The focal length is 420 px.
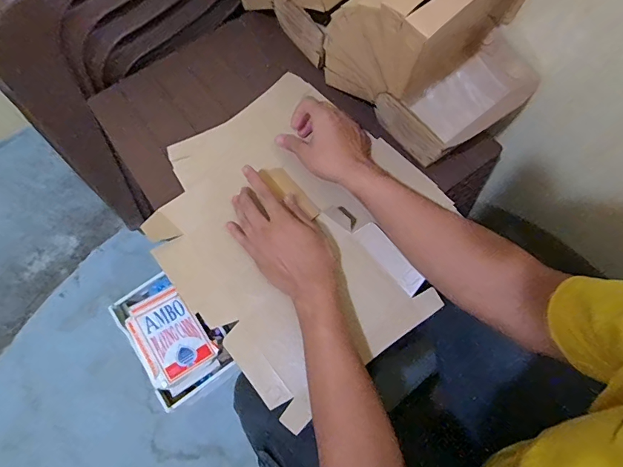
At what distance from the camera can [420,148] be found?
1.746 ft

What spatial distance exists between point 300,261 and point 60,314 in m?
0.92

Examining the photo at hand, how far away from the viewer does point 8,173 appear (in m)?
1.26

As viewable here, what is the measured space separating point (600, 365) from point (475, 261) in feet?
0.47

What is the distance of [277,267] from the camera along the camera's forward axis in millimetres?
487

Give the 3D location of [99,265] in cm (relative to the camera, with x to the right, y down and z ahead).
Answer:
(-59.3, 8.8, 117.1)

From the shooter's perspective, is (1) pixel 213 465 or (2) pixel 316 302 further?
(1) pixel 213 465

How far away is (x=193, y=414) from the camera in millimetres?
1028

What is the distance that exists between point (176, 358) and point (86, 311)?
1.084 ft

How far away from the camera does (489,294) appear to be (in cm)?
43.0

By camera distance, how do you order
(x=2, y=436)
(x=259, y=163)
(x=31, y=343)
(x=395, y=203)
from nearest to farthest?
(x=395, y=203) → (x=259, y=163) → (x=2, y=436) → (x=31, y=343)

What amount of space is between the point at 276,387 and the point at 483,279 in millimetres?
260

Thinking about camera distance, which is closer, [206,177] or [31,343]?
[206,177]

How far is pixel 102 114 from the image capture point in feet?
2.22

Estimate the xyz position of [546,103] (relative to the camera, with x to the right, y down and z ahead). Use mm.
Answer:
(318, -176, 564)

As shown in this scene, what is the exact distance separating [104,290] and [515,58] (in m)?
1.08

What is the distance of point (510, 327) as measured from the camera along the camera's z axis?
16.47 inches

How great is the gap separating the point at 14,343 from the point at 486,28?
1.27 meters

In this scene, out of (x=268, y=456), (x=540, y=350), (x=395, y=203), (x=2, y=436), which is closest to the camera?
(x=540, y=350)

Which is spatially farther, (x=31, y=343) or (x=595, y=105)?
(x=31, y=343)

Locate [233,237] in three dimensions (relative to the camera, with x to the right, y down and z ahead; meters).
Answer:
(-0.102, 0.005, 0.544)

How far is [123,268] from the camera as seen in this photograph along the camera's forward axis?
3.789 ft

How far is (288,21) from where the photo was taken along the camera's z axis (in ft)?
2.00
